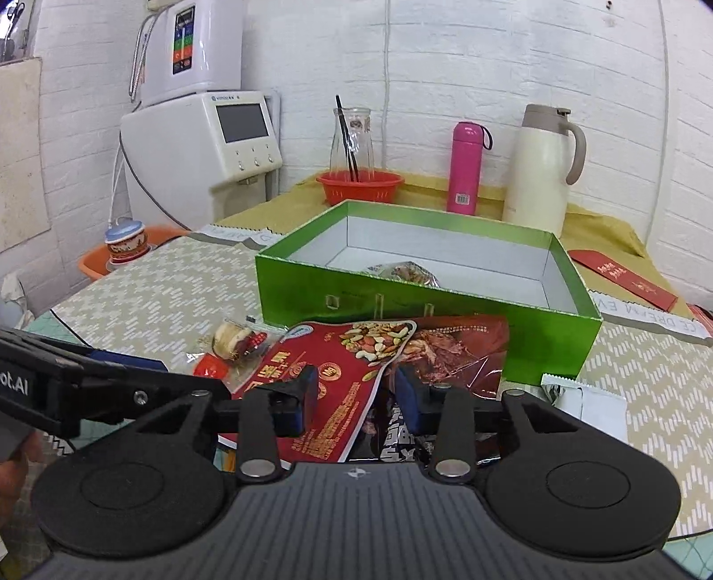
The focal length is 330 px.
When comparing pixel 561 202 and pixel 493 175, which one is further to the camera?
pixel 493 175

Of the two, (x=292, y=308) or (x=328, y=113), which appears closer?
(x=292, y=308)

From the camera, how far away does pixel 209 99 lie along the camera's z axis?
58.9 centimetres

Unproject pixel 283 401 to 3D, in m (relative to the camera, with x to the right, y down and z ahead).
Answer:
(-0.021, 0.032, 0.091)

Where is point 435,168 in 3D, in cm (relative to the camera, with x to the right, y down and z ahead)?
(17.6, -27.6, 70.4)

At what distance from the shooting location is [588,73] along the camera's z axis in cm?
46.1

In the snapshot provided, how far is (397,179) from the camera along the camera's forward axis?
0.69 meters

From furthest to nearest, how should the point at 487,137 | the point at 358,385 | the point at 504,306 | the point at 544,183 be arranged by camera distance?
the point at 487,137 > the point at 544,183 > the point at 504,306 > the point at 358,385

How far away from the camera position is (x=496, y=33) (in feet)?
1.66

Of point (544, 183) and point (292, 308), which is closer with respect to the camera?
point (292, 308)

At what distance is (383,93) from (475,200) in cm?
32.4

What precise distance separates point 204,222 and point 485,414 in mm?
786

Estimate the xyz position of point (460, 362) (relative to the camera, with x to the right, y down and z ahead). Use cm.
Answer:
(5.8, 4.0, 17.8)

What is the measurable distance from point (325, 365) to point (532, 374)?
15.9 centimetres

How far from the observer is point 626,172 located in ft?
1.70

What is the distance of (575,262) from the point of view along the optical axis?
46.5 cm

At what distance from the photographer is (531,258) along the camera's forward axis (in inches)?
14.93

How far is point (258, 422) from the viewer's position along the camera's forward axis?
2.84 inches

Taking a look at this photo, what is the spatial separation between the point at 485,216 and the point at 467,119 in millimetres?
217

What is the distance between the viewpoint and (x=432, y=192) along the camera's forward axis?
716 millimetres

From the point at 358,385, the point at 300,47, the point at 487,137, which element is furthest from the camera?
the point at 300,47

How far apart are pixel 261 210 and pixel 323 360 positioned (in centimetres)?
53.1

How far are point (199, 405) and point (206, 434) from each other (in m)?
0.01
